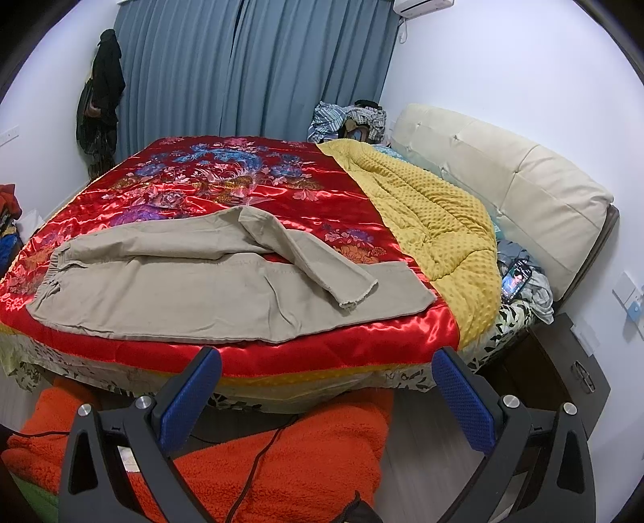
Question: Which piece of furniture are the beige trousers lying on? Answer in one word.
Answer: Bed

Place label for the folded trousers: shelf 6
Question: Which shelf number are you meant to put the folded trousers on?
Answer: Shelf 6

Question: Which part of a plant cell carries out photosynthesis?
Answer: The chloroplast

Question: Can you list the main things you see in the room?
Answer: Bed, trousers, blankets, curtains, headboard, nightstand, phone, hanging clothes, air conditioner

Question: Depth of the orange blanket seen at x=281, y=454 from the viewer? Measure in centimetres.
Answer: About 25.2 centimetres

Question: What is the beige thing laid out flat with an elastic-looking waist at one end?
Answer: It is a pair of trousers.

